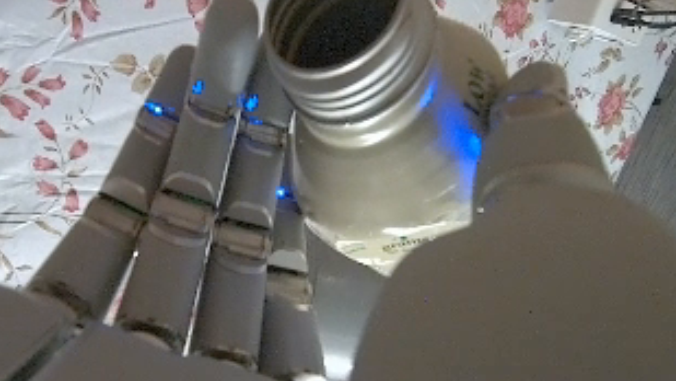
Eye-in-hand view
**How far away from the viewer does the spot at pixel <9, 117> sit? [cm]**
44.8 centimetres

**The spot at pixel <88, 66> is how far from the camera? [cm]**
47.6 centimetres

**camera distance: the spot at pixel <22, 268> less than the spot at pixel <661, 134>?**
yep

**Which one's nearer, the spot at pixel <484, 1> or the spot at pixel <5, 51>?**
the spot at pixel <5, 51>

